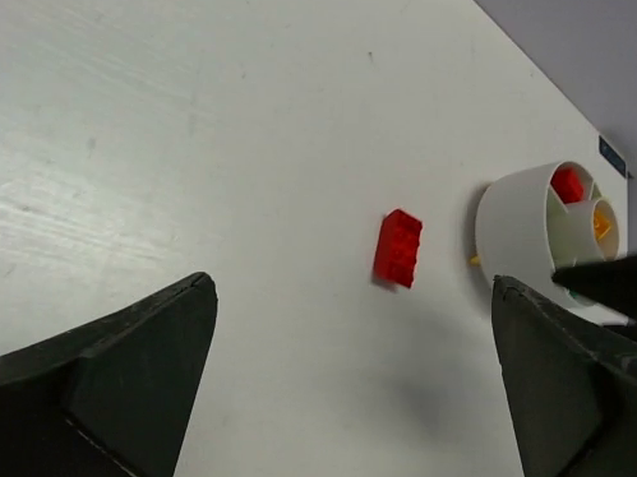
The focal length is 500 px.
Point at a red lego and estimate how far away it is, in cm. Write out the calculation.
Position in the image: (397, 248)
Edges: (391, 280), (404, 213)
Size in pixels = √((404 - 391)² + (280 - 213)²) = 68 px
Physical size ≈ 6.0 cm
Distance from the camera = focal length × physical size / size in pixels = 500 × 6.0 / 68 = 44.1 cm
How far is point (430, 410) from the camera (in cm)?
45.4
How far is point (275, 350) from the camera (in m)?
0.355
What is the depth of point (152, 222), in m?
0.309
